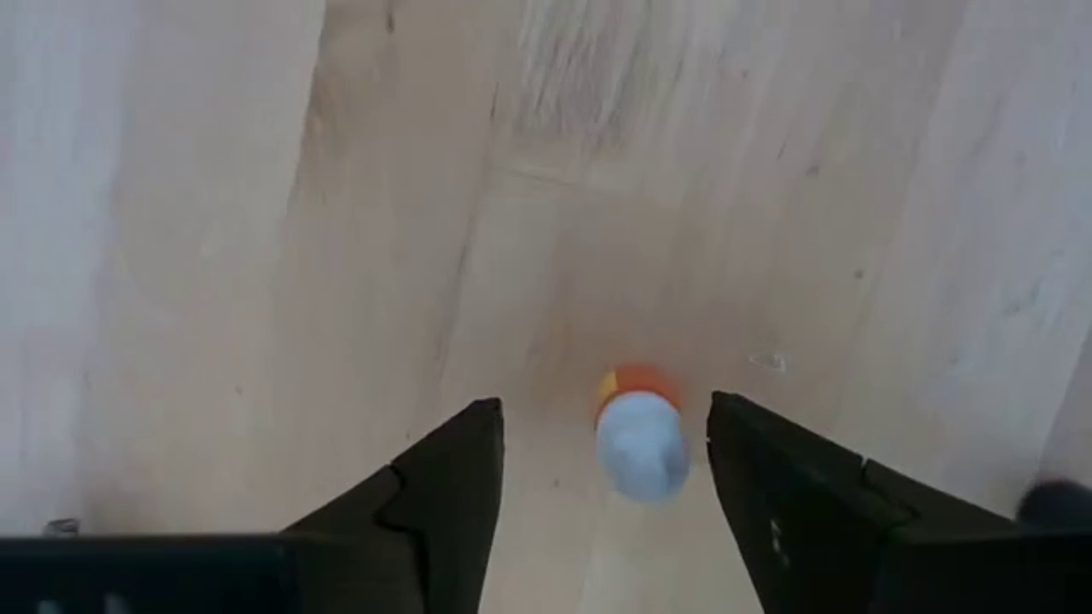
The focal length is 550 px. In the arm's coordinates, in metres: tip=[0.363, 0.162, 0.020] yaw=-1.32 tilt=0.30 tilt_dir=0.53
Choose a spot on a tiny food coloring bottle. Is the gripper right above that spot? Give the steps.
Tiny food coloring bottle: pixel (642, 439)
Where the gripper would land: (601, 409)
Error right in the image ≈ 0.007 m
Error up in the image ≈ -0.001 m
Image right, in the arm's axes = (cos(yaw), sin(yaw)) = (cos(-1.32), sin(-1.32)) = (0.248, -0.969)
Image up, in the arm's axes = (-sin(yaw), cos(yaw)) = (0.969, 0.248)
Move = error right × image right + error up × image up = 0.007 × (0.248, -0.969) + (-0.001) × (0.969, 0.248) = (0.001, -0.007) m
Target = tip + move = (0.363, 0.162) + (0.001, -0.007) = (0.364, 0.155) m
Distance to move = √(0.001² + (-0.007)²) = 0.007 m
Lined up (within 0.02 m)? 0.007 < 0.02, so yes
